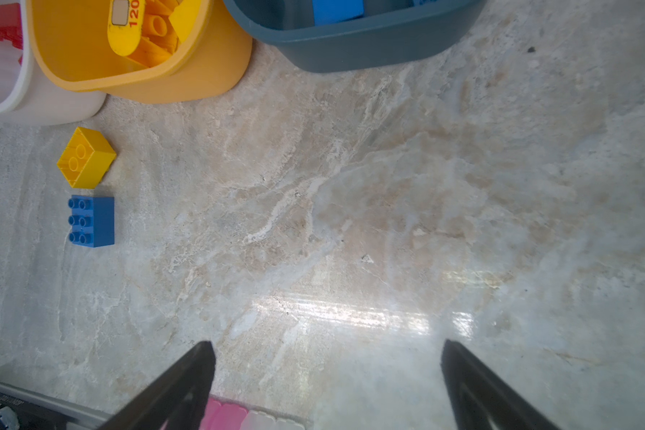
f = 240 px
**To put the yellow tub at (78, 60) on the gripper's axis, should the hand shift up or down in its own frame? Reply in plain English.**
In gripper coordinates, pointing straight at the yellow tub at (78, 60) requires the gripper to move up.

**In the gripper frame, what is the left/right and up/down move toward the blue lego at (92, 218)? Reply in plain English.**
To line the gripper up with the blue lego at (92, 218) in its own frame, it should move 23.2 cm to the left and 2.3 cm down.

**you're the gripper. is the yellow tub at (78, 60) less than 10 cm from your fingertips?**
No.

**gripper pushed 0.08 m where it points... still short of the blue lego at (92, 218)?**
Yes.

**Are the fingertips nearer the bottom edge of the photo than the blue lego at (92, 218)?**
Yes.

